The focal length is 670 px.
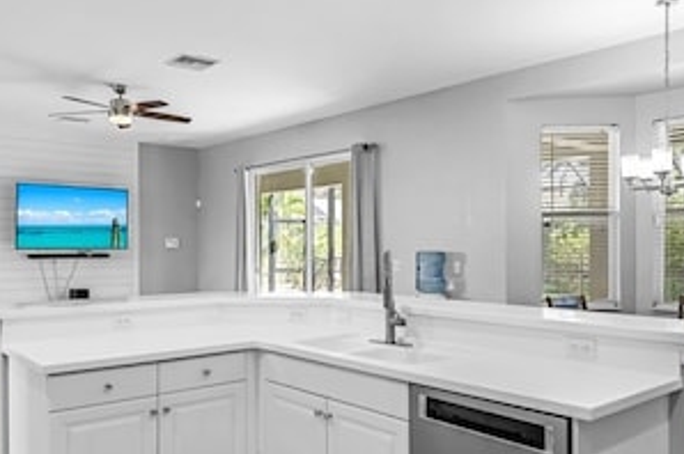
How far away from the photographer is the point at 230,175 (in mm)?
8788

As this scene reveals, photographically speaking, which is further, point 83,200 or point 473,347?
point 83,200

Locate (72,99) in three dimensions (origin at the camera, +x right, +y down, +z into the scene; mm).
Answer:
(-2371, -1110, 5756)

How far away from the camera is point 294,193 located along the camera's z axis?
26.7ft

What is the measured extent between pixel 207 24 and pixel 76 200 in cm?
473

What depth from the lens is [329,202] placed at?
25.4 feet

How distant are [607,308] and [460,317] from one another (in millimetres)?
3201

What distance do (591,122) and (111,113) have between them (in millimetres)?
3956

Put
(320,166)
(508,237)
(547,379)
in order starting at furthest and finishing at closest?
1. (320,166)
2. (508,237)
3. (547,379)

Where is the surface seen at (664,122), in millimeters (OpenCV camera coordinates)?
(2506, -809, 5404)

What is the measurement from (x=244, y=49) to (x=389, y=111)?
2198 mm

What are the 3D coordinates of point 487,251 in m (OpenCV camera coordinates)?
(1.20, 0.21, 5.64)

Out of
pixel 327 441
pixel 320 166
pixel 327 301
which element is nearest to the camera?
pixel 327 441

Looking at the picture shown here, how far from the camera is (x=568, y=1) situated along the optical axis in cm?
392

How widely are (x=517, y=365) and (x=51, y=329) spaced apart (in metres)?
2.10

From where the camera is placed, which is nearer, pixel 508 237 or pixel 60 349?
pixel 60 349

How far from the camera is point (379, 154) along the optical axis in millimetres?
6652

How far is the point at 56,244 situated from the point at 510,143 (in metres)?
5.44

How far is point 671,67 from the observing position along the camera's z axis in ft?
15.3

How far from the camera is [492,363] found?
2.63 meters

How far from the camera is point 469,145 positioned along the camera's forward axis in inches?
230

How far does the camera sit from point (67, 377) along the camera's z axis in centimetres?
255

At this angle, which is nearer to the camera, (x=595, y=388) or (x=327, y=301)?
(x=595, y=388)
